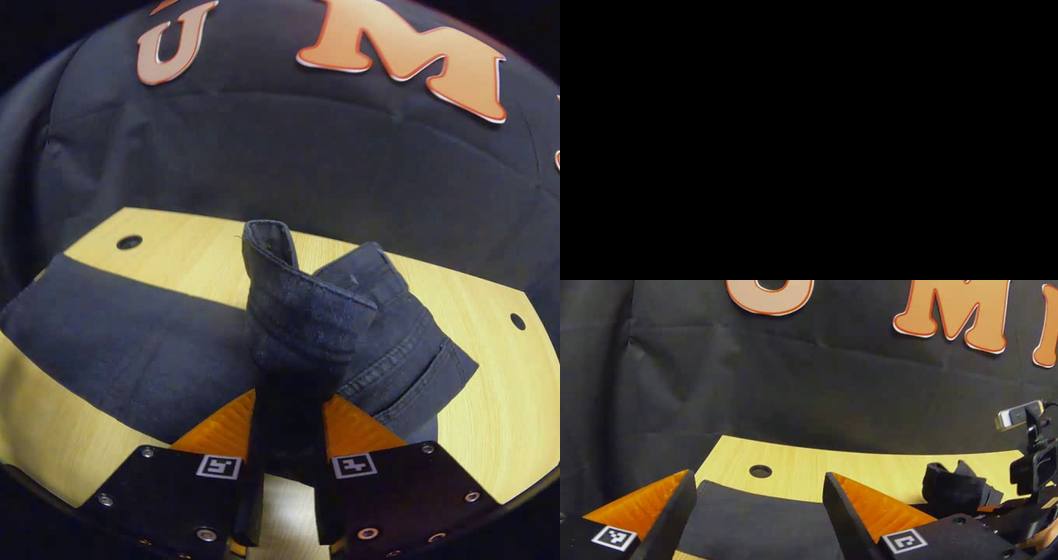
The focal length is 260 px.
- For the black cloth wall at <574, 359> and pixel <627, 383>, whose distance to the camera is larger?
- Pixel <627, 383>.
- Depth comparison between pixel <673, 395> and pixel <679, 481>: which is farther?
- Pixel <673, 395>.
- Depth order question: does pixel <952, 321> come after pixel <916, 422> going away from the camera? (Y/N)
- N.
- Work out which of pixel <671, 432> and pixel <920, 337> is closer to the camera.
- Pixel <920, 337>.
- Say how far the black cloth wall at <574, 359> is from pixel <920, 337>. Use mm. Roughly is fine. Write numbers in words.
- Eight hundred eighty-six millimetres.
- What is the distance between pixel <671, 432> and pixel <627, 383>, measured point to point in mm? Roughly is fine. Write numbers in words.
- Two hundred eighteen millimetres.
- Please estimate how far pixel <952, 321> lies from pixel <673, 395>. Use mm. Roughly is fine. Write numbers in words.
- Eight hundred forty-one millimetres.
